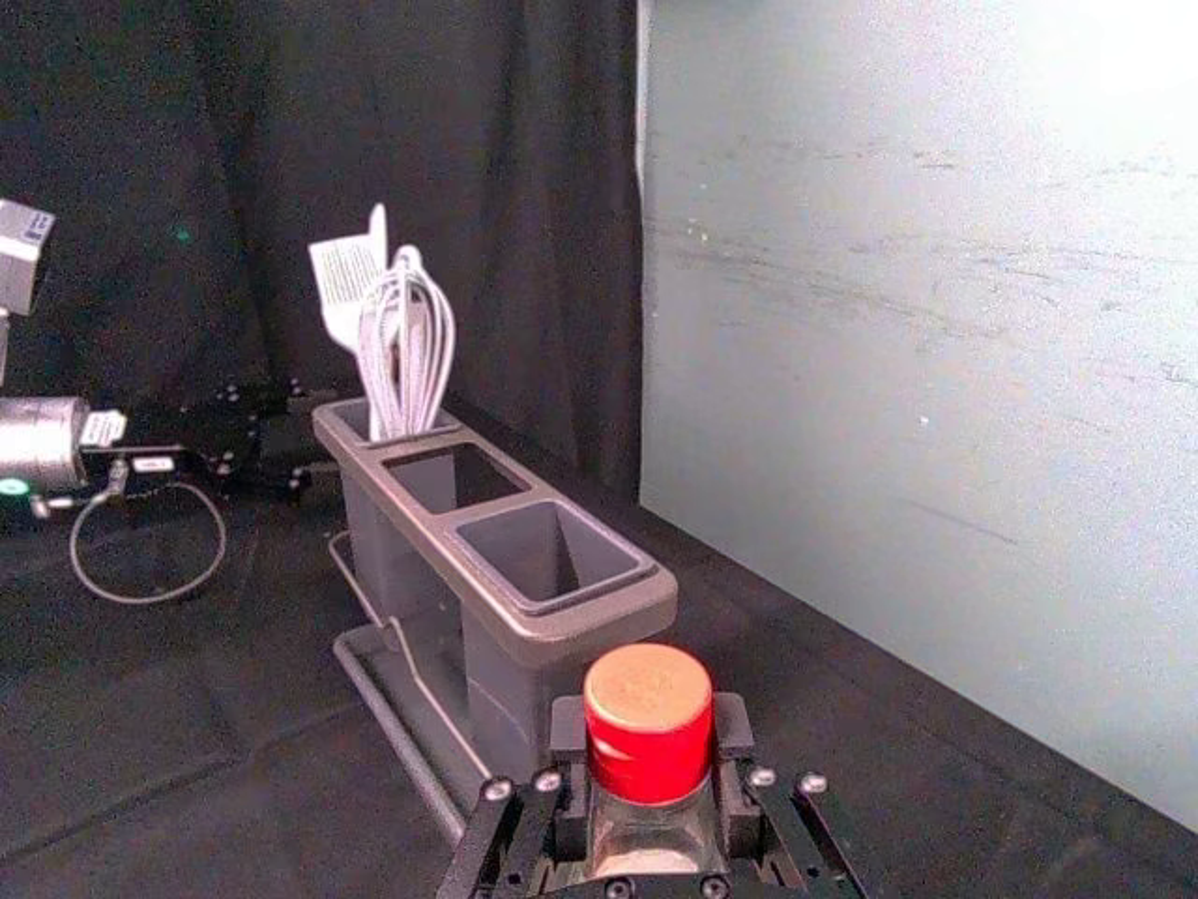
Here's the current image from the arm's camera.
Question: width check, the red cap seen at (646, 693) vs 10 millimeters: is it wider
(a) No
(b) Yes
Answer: (b)

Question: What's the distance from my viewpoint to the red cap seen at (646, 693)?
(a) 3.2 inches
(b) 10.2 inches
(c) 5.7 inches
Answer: (c)

